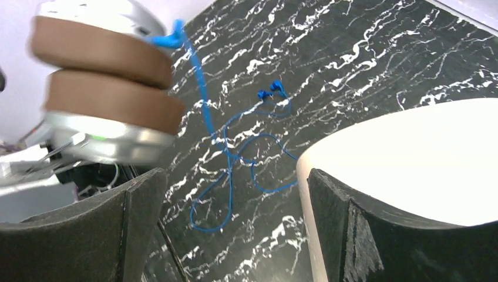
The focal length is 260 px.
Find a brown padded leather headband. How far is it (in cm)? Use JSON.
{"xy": [71, 44], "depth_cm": 13.5}
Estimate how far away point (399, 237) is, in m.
0.06
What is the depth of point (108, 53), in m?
0.14
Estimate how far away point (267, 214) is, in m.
0.45
